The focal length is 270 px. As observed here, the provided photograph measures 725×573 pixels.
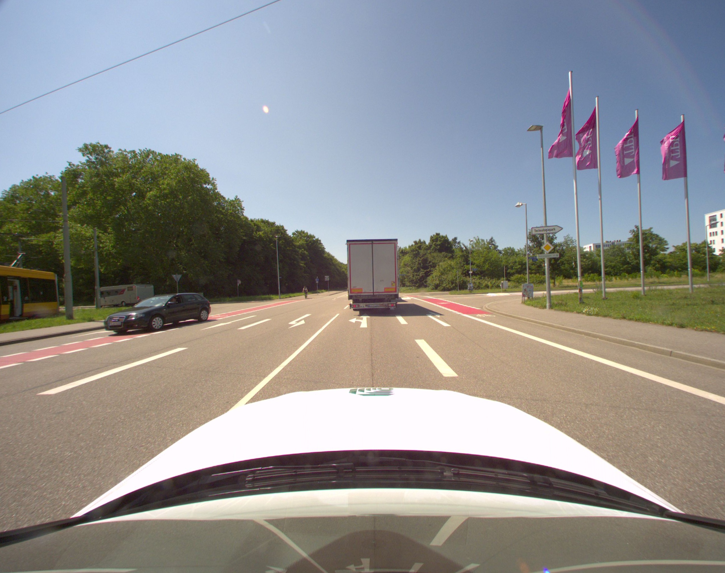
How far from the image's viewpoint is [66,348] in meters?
7.71

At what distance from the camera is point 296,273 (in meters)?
62.9

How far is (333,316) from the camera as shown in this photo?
13.2 metres

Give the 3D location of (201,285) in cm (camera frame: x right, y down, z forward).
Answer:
(-2610, 6, 4258)

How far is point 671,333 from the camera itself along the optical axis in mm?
6932

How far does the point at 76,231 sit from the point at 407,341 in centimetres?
4264

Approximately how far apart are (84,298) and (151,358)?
5320cm

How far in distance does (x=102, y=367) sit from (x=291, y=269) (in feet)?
200

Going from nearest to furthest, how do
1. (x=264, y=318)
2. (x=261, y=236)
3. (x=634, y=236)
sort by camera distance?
(x=264, y=318) < (x=634, y=236) < (x=261, y=236)

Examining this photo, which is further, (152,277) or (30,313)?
(152,277)

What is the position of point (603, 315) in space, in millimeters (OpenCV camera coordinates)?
(8613, 1114, 9894)

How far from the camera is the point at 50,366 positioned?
5.56 m

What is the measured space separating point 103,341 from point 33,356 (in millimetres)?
1778

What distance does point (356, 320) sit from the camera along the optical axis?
1155 centimetres

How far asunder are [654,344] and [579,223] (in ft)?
34.5

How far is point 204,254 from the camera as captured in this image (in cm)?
4445

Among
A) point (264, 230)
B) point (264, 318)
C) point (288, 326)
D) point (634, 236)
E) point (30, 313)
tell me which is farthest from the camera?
point (264, 230)

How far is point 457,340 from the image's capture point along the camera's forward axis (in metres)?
7.22

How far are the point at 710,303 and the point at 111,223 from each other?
5397 cm

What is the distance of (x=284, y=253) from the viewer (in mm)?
58869

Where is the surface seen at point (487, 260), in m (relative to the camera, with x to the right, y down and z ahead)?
(19.50, -3.96, 44.28)

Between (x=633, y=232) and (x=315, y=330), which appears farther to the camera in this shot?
(x=633, y=232)

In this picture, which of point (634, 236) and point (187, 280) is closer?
point (634, 236)
